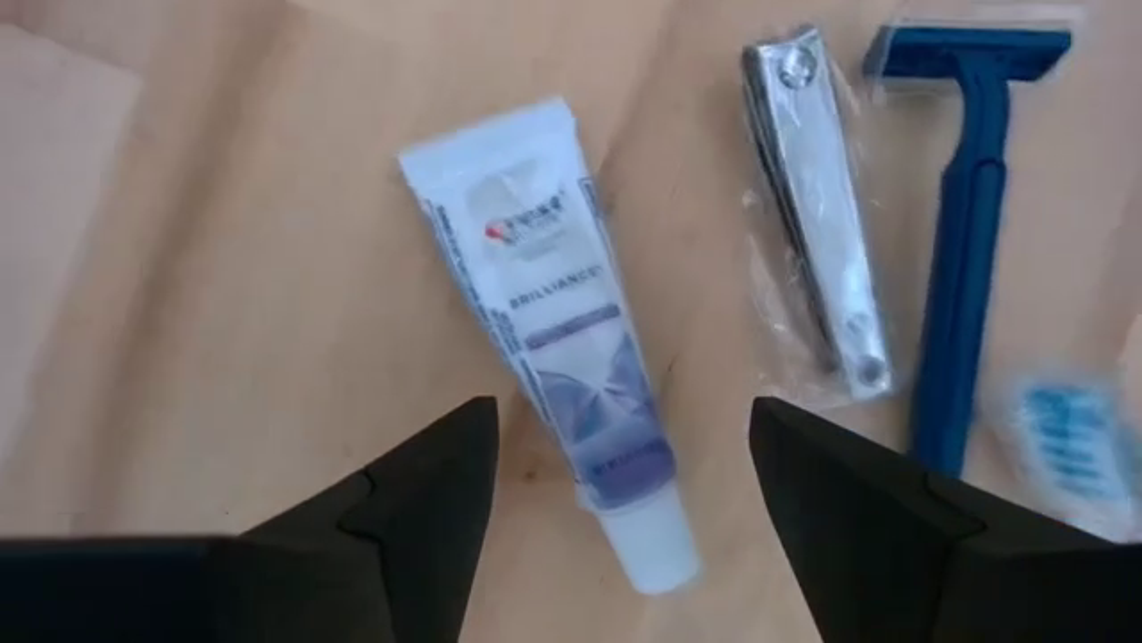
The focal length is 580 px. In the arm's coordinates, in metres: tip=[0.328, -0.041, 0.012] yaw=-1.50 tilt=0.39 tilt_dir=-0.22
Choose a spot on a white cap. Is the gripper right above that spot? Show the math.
White cap: at (648, 526)
Spot straight below the gripper: (625, 424)
Gap right in the picture ~ 0.006 m
Gap up in the picture ~ -0.023 m
Picture right, in the arm's axes = (cos(yaw), sin(yaw)) = (cos(-1.50), sin(-1.50)) = (0.071, -0.997)
Picture up, in the arm's axes = (-sin(yaw), cos(yaw)) = (0.997, 0.071)
Move = gap right * picture right + gap up * picture up = 0.006 * (0.071, -0.997) + (-0.023) * (0.997, 0.071) = (-0.023, -0.008) m
Target = tip + move = (0.328, -0.041) + (-0.023, -0.008) = (0.305, -0.049) m
Length of the move = sqrt((-0.023)**2 + (-0.008)**2) = 0.024 m
Lined up (within 0.02 m)? 0.024 >= 0.02, so no
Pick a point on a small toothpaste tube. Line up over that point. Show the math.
Small toothpaste tube: at (496, 177)
Spot straight below the gripper: (625, 424)
Gap right in the picture ~ -0.025 m
Gap up in the picture ~ 0.048 m
Picture right, in the arm's axes = (cos(yaw), sin(yaw)) = (cos(-1.50), sin(-1.50)) = (0.071, -0.997)
Picture up, in the arm's axes = (-sin(yaw), cos(yaw)) = (0.997, 0.071)
Move = gap right * picture right + gap up * picture up = -0.025 * (0.071, -0.997) + 0.048 * (0.997, 0.071) = (0.046, 0.028) m
Target = tip + move = (0.328, -0.041) + (0.046, 0.028) = (0.374, -0.013) m
Length of the move = sqrt(0.046**2 + 0.028**2) = 0.054 m
Lined up already (within 0.02 m)? 0.054 >= 0.02, so no
